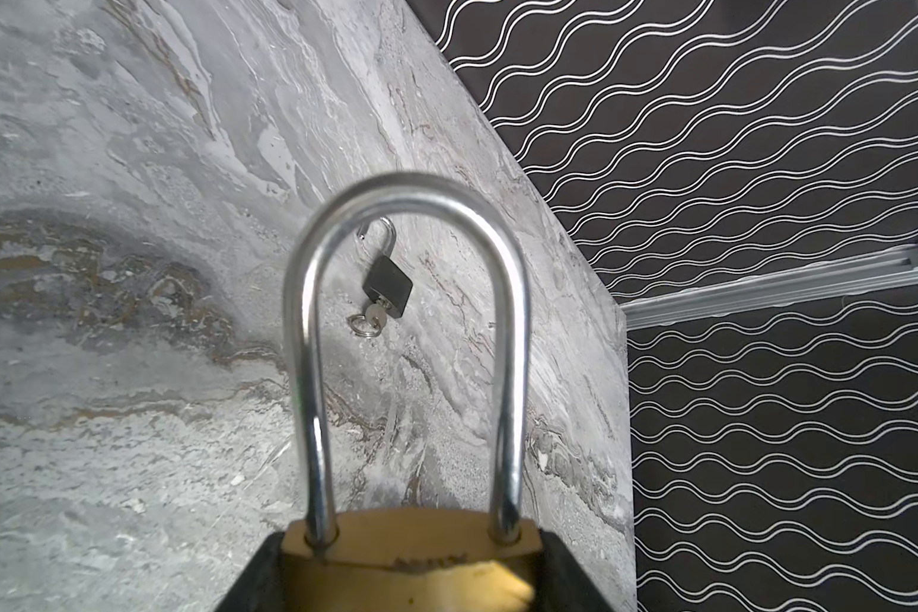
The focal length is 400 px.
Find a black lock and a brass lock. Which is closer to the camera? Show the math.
Black lock: pixel (386, 280), depth ~ 27.0 cm
Brass lock: pixel (413, 557), depth ~ 7.8 cm
Comparison: 7.8 < 27.0
Answer: brass lock
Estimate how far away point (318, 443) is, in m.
0.083
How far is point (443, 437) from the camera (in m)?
0.306
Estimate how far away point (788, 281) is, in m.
0.618
